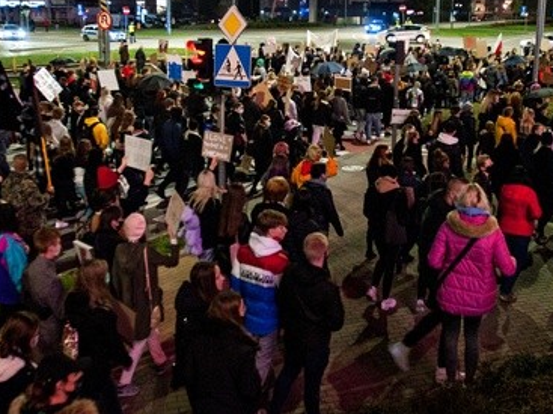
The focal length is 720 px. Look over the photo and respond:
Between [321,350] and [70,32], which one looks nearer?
[321,350]

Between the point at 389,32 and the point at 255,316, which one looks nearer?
the point at 255,316

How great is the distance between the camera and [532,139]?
10.5 metres

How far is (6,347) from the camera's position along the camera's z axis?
15.6 feet

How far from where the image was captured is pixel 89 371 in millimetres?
5235

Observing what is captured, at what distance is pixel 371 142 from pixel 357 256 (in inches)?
367

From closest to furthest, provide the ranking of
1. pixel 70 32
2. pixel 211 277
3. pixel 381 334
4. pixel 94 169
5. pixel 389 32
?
pixel 211 277 < pixel 381 334 < pixel 94 169 < pixel 389 32 < pixel 70 32

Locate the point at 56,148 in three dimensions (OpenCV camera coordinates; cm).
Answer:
(-389, -107, 1294)

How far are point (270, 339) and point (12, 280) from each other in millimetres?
2514

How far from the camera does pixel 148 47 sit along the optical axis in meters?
48.8

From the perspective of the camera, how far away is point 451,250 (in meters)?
6.25

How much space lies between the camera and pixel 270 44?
26711 mm

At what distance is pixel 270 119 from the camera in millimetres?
13853

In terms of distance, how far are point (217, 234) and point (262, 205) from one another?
125 cm

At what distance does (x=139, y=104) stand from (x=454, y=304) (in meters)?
13.0

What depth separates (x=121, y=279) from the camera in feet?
21.5

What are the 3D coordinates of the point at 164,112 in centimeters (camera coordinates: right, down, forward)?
(-210, -182, 1366)

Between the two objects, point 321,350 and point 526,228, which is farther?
point 526,228

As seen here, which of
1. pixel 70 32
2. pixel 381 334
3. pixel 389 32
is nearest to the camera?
pixel 381 334

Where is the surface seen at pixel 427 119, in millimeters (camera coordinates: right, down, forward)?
(4444, -2578, 20717)

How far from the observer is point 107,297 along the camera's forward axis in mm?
5761

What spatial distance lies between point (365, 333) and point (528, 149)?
14.4ft

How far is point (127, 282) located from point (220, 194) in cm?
291
